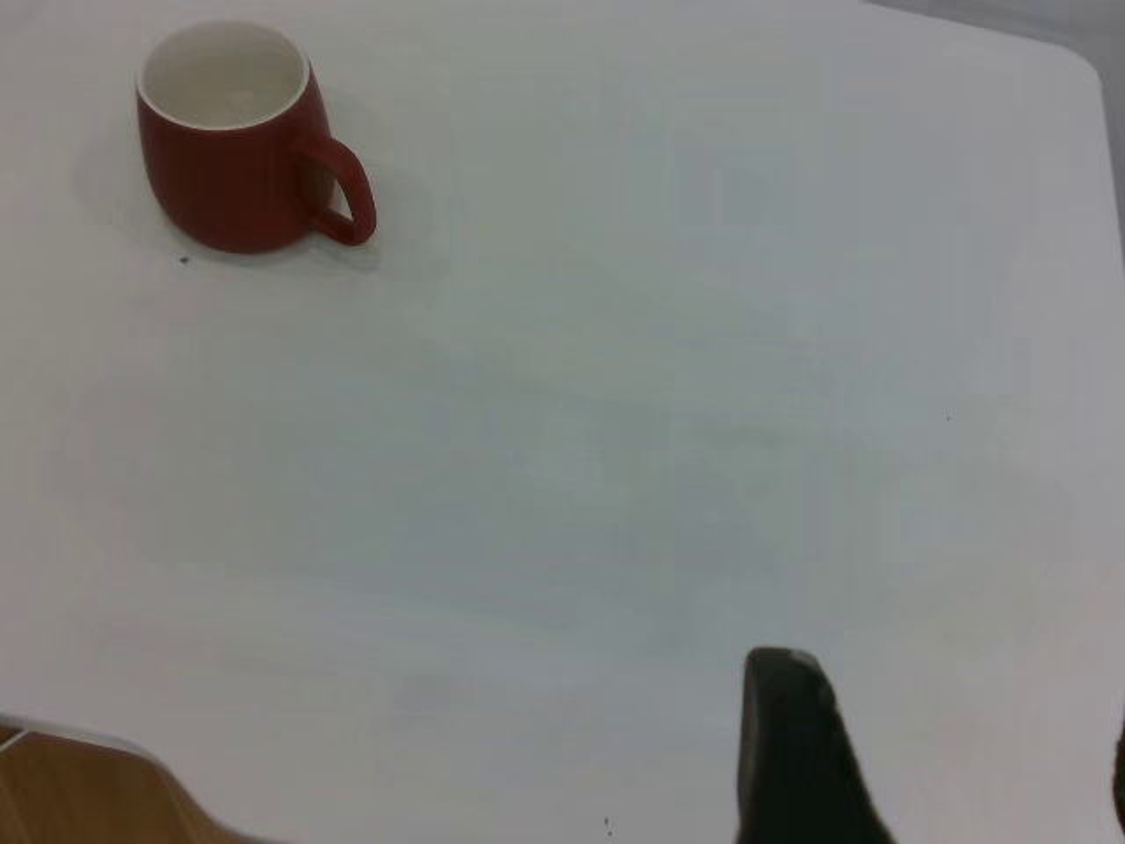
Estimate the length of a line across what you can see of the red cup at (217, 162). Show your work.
True size ≈ 9.8 cm
Edge pixels: (155, 194), (323, 110)
Size in the image = √((323 - 155)² + (194 - 110)²) = 188 px
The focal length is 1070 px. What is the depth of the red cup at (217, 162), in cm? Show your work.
Depth = focal length × true size / size in the image = 1070 × 9.8 / 188 = 55.8 cm
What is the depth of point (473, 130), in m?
0.65
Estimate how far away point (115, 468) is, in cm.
51.2
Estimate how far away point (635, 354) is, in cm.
57.3
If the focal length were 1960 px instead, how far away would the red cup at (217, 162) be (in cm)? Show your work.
Depth = focal length × true size / size in the image = 1960 × 9.8 / 188 = 102.2 cm
